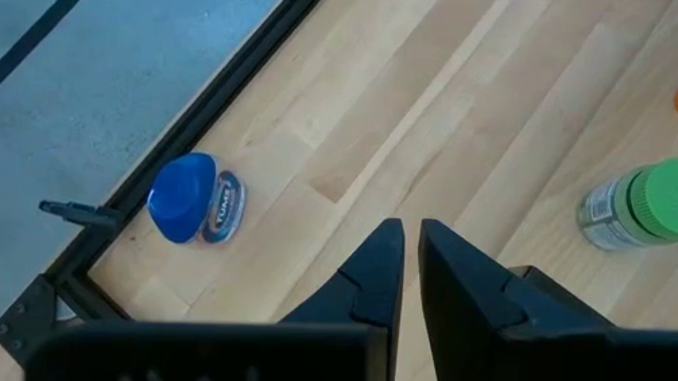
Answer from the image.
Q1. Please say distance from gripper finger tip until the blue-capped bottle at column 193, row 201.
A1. Close to 25 centimetres.

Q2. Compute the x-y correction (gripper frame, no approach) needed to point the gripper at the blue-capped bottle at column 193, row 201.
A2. You'd move 14 centimetres left and 8 centimetres down.

